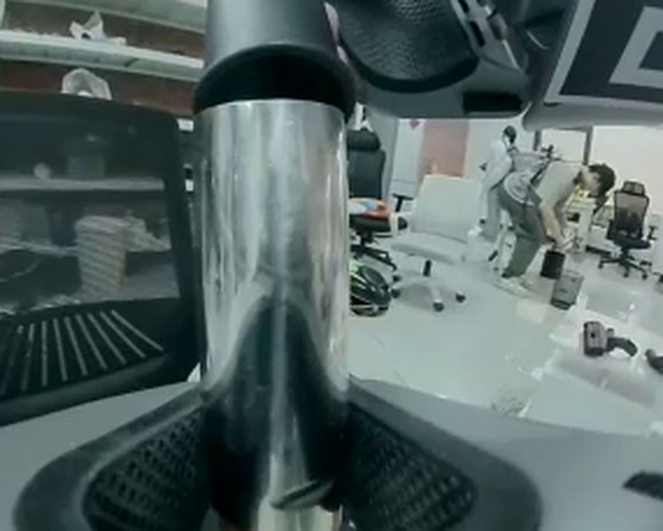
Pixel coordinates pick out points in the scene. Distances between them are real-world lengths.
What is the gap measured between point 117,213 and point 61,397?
31.1 cm

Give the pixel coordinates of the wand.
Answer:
[273,366]

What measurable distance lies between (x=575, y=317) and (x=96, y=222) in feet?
5.982

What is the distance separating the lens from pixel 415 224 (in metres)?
2.877

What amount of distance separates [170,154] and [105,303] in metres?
0.282

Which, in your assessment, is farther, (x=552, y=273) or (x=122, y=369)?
(x=552, y=273)

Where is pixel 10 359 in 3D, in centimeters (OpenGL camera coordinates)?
(-43.6, -15.1, -37.3)

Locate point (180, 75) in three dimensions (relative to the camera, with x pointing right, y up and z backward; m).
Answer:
(-1.202, 1.533, -2.426)

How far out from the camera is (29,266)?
399mm

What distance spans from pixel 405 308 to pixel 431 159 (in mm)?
4008

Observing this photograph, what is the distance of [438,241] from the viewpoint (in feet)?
8.846

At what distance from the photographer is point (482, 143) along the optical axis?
6.255 metres

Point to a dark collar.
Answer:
[273, 29]

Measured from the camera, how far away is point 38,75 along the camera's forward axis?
1763 mm

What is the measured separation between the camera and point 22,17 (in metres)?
1.530

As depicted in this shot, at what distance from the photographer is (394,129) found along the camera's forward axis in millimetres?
3924

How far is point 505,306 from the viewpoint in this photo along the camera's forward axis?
111.89 inches

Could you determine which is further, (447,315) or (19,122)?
(447,315)

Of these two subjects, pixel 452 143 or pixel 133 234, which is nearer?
pixel 133 234
